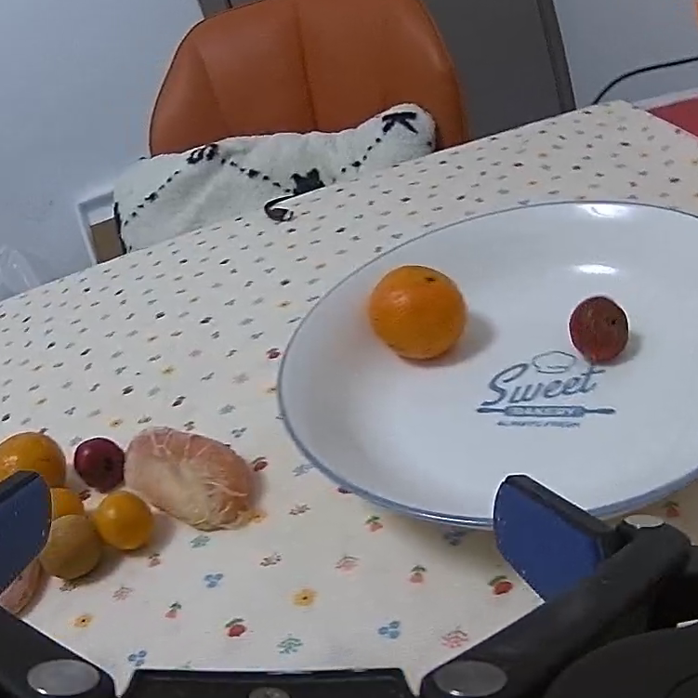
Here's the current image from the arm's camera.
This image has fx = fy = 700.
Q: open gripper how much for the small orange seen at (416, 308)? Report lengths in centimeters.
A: 4.3 centimeters.
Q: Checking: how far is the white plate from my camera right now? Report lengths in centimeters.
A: 26.6 centimeters.
